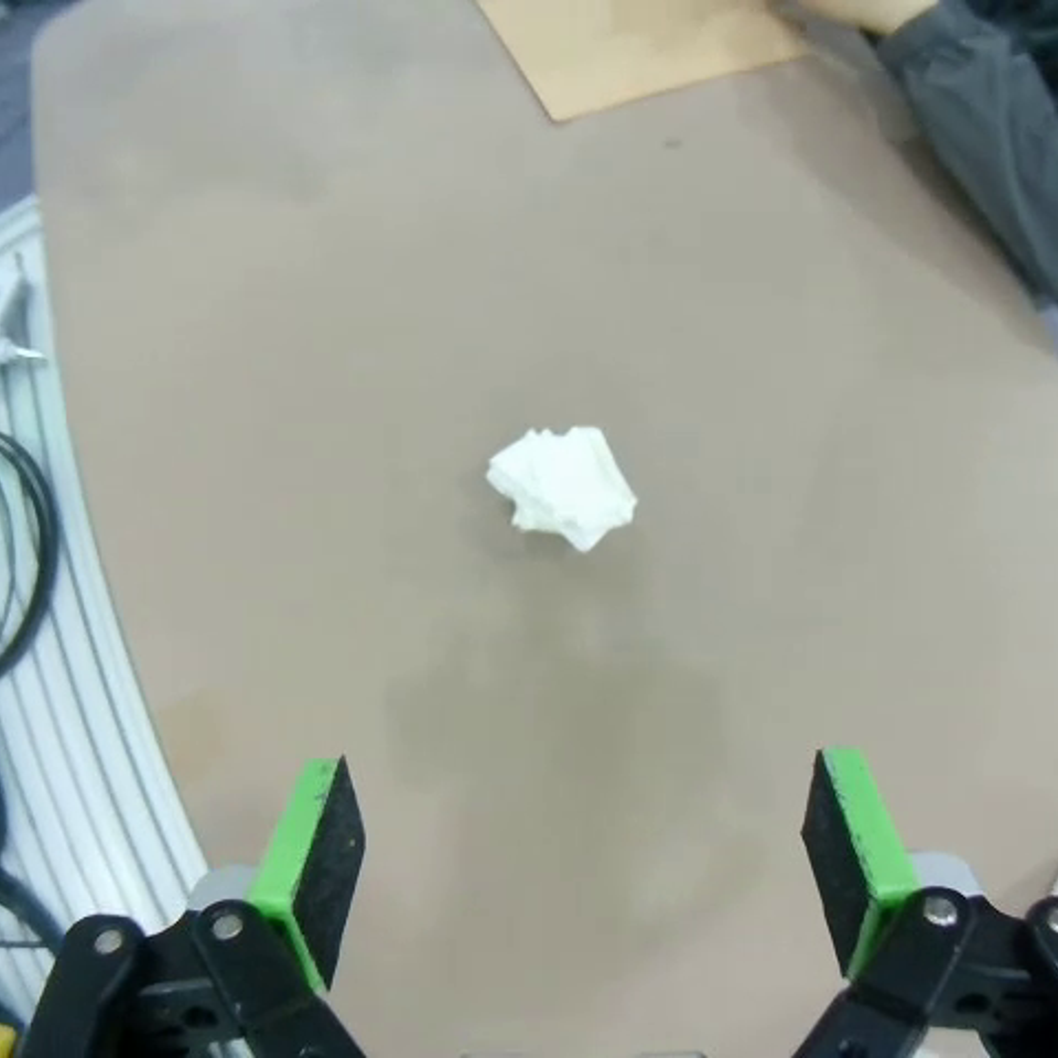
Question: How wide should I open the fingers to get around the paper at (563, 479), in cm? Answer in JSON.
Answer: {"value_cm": 5.7}

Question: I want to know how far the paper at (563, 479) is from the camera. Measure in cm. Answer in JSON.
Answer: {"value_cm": 39.1}

